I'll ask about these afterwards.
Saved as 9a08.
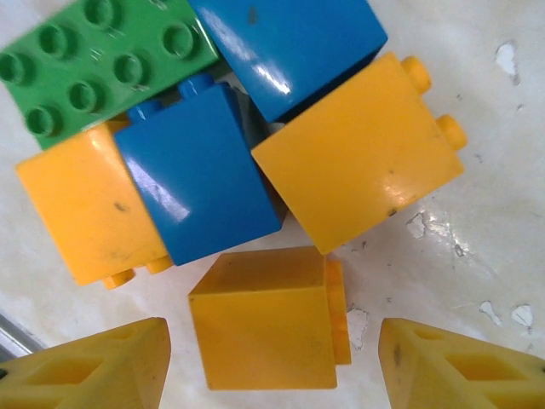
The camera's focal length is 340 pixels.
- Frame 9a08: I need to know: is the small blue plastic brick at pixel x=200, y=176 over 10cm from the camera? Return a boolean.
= False
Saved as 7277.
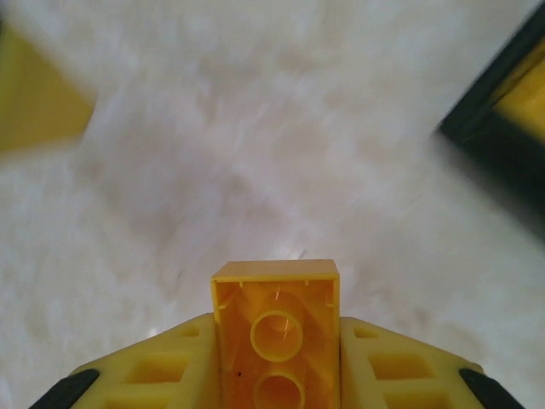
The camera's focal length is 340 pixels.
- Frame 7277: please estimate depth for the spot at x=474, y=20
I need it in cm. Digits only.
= 21.0
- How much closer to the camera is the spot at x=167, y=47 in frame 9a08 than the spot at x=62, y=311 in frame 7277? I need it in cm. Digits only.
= 13.8
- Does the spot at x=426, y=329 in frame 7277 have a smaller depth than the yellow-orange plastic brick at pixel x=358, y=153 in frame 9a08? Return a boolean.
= False
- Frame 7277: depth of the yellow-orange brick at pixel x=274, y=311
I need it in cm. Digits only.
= 7.7
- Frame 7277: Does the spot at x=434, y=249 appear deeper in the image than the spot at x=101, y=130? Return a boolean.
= False
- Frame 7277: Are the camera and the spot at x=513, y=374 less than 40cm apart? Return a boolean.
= True
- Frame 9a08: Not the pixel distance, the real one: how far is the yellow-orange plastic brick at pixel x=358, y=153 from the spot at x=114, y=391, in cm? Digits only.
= 7.0
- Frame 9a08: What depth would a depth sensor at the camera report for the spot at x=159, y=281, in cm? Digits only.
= 12.9
